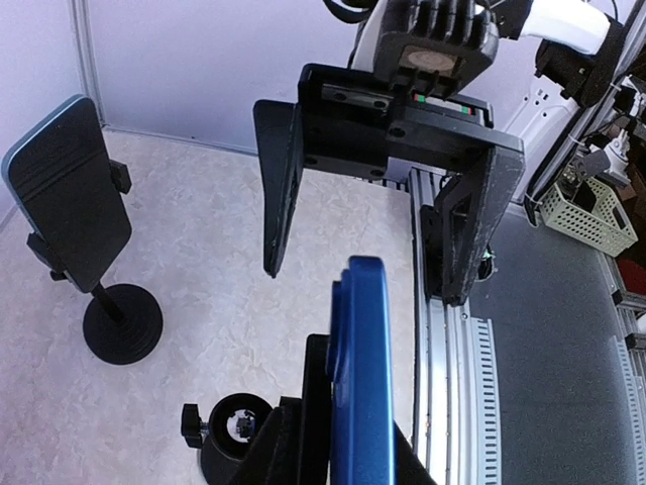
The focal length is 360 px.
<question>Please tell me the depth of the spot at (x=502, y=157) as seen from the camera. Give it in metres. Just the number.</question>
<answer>0.149</answer>
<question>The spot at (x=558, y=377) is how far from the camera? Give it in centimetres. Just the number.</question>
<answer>47.4</answer>
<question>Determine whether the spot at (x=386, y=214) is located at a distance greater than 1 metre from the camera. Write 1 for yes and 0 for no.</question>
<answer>0</answer>
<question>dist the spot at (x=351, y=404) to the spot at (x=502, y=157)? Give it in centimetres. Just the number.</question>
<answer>13.7</answer>
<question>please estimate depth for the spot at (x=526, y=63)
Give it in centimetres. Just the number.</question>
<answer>51.5</answer>
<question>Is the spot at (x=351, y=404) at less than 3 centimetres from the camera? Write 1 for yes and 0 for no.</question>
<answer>0</answer>
